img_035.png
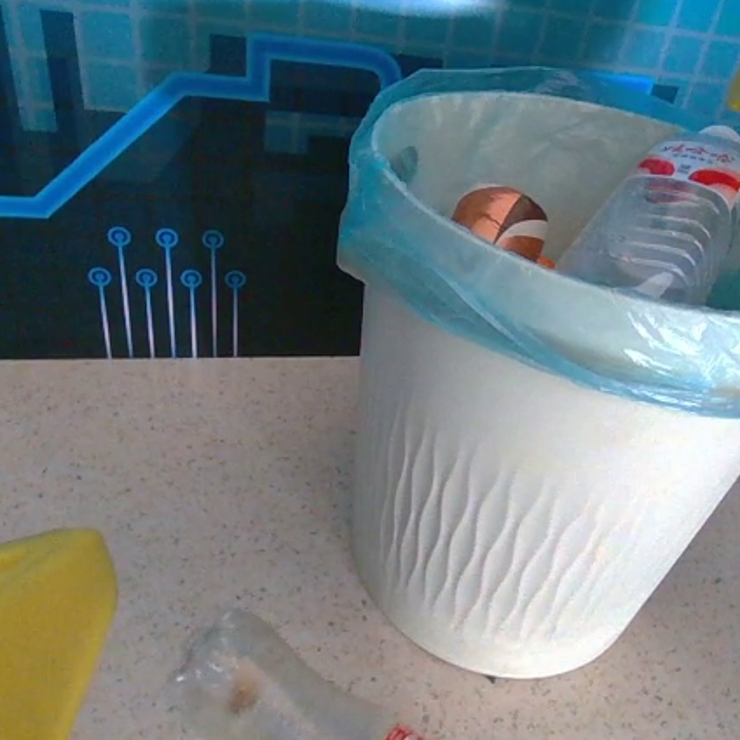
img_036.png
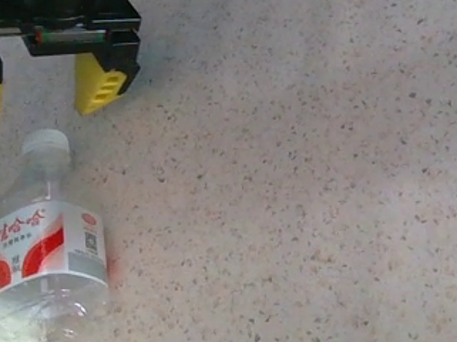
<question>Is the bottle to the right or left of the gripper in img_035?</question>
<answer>right</answer>
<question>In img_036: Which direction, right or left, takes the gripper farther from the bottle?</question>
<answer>right</answer>
